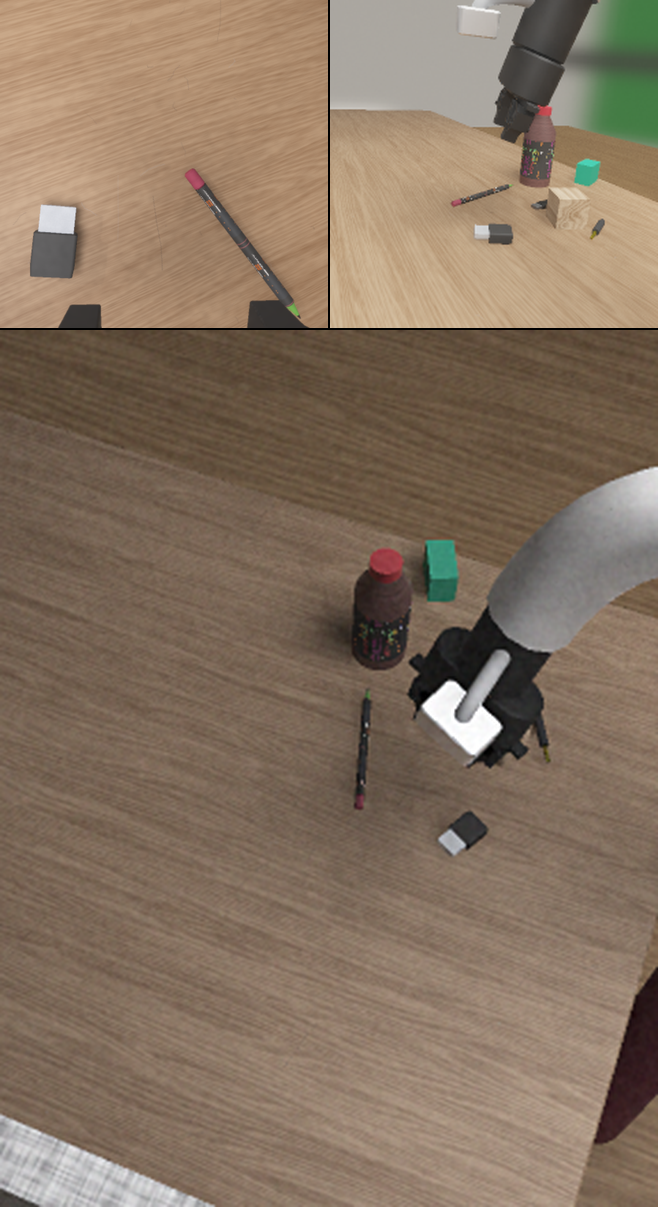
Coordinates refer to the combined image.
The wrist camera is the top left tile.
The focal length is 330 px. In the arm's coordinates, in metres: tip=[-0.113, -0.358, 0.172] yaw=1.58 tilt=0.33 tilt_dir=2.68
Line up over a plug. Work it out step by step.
Plug: pixel (54, 243)
Spot straight below the gripper: (121, 251)
Error right in the image ≈ -0.043 m
Error up in the image ≈ 0.009 m
Image right, in the arm's axes = (cos(yaw), sin(yaw)) = (cos(1.58), sin(1.58)) = (-0.009, 1.000)
Image up, in the arm's axes = (-sin(yaw), cos(yaw)) = (-1.000, -0.009)
Move = error right * image right + error up * image up = -0.043 * (-0.009, 1.000) + 0.009 * (-1.000, -0.009) = (-0.009, -0.043) m
Goal = tip + move = (-0.113, -0.358) + (-0.009, -0.043) = (-0.122, -0.401) m
Length of the move = sqrt((-0.009)^2 + (-0.043)^2) = 0.044 m
Already lined up (within 0.02 m)? 0.044 >= 0.02, so no
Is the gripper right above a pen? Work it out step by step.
Pen: pixel (241, 239)
Spot straight below the gripper: (121, 251)
Error right in the image ≈ 0.080 m
Error up in the image ≈ 0.006 m
Image right, in the arm's axes = (cos(yaw), sin(yaw)) = (cos(1.58), sin(1.58)) = (-0.009, 1.000)
Image up, in the arm's axes = (-sin(yaw), cos(yaw)) = (-1.000, -0.009)
Move = error right * image right + error up * image up = 0.080 * (-0.009, 1.000) + 0.006 * (-1.000, -0.009) = (-0.007, 0.080) m
Goal = tip + move = (-0.113, -0.358) + (-0.007, 0.080) = (-0.120, -0.278) m
Length of the move = sqrt((-0.007)^2 + 0.080^2) = 0.080 m
Lined up (within 0.02 m)? 0.080 >= 0.02, so no
